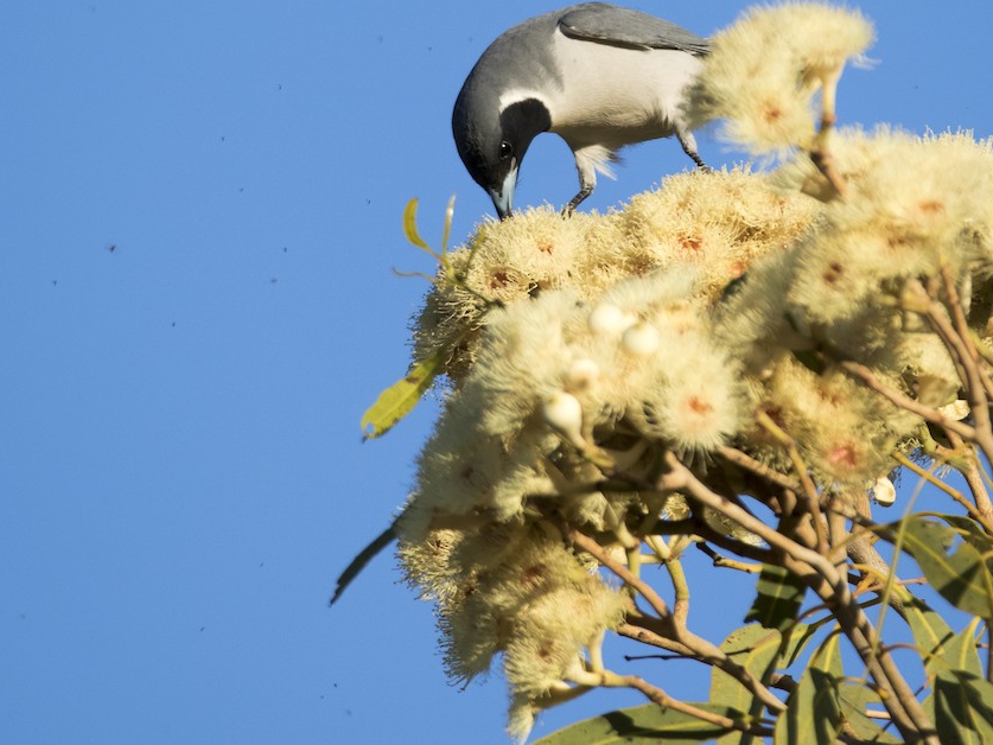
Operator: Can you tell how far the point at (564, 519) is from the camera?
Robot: 0.958 meters, roughly.
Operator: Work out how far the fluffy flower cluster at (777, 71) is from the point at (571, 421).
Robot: Approximately 0.164 meters.
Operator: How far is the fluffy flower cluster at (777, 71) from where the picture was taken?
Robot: Its depth is about 0.941 meters.
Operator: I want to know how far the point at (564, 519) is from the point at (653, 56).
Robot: Around 0.766 meters.
